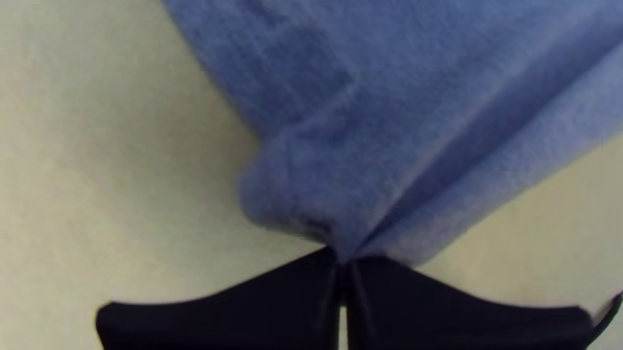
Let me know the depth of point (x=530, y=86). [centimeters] 13.2 centimeters
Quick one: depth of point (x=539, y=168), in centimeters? 14.5 centimeters
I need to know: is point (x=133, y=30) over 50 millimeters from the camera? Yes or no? Yes
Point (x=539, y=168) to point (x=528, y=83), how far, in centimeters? 4.2 centimeters
